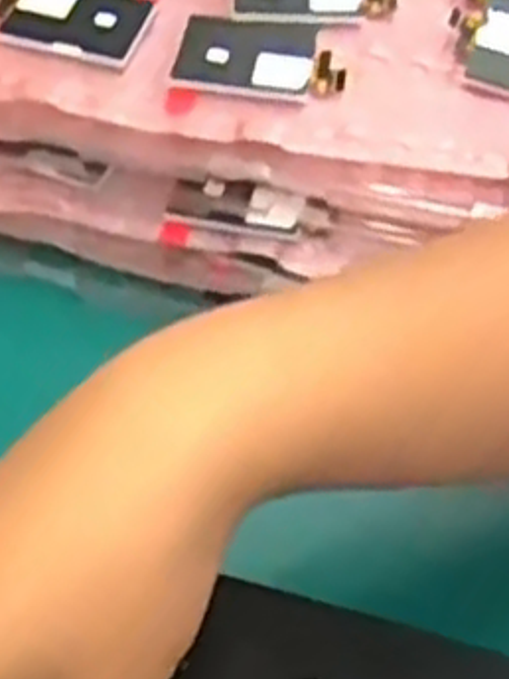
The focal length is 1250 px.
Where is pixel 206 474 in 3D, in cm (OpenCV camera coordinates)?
(-1.1, 2.9, 27.1)

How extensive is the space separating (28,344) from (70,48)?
4.01 inches

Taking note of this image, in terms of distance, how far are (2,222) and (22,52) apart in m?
0.058

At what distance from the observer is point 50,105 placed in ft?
1.370

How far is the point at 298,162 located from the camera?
1.353ft

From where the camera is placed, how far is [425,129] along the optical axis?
1.371ft

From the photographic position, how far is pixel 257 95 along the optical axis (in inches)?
16.56

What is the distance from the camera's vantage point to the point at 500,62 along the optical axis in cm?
43.5

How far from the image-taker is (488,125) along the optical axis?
41.7 centimetres

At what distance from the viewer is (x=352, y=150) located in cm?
41.3

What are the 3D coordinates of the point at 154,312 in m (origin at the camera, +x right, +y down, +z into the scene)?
(-0.034, -0.009, 0.431)

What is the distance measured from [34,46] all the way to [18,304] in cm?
8.9

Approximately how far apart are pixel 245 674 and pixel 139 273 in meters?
0.153

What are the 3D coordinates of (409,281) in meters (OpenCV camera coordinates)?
(0.034, -0.013, 0.275)

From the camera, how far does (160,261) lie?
0.434 metres

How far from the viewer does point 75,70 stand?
427mm

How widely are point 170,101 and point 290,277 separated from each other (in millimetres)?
72

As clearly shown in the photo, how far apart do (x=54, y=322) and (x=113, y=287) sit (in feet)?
0.080
